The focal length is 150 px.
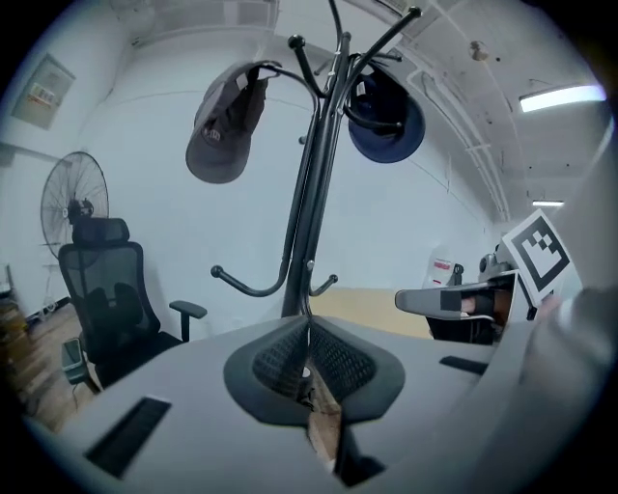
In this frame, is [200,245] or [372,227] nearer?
[200,245]

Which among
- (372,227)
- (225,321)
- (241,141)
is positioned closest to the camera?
(241,141)

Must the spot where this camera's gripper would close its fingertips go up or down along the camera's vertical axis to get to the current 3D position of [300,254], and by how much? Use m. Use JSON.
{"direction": "up", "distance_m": 0.042}

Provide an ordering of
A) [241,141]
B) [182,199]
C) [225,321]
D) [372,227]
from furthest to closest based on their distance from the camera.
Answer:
[372,227] > [225,321] > [182,199] > [241,141]

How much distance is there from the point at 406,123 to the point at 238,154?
0.33m

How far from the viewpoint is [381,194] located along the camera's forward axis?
1282 mm

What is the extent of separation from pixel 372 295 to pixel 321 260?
1.826ft

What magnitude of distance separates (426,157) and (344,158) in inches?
53.27

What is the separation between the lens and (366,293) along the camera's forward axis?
3.956ft

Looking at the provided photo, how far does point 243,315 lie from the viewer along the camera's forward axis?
1078mm

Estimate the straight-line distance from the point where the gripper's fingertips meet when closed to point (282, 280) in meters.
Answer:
0.12

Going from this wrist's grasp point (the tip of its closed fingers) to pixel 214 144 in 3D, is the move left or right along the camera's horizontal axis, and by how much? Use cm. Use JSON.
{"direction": "left", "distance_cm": 19.2}

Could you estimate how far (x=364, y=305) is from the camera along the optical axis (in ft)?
3.21

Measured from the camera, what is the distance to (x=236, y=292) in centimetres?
103.7

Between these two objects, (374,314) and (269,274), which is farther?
(269,274)

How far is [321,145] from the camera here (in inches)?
7.80

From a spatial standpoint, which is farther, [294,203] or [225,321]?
[225,321]

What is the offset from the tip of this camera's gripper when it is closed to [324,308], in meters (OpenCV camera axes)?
(0.094, 0.330, 0.744)

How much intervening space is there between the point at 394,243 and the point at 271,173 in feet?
4.37

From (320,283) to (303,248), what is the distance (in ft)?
3.44

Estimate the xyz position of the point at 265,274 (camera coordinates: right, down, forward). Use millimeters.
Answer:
(-328, 216, 1072)

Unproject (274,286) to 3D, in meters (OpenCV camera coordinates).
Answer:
(-0.055, 0.066, 0.232)

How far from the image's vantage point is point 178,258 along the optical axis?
878mm

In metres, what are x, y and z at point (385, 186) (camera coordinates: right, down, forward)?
(0.763, -0.587, 1.287)

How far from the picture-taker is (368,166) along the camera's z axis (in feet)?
3.96

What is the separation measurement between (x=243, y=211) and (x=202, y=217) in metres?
0.31

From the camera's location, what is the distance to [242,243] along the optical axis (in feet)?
3.28
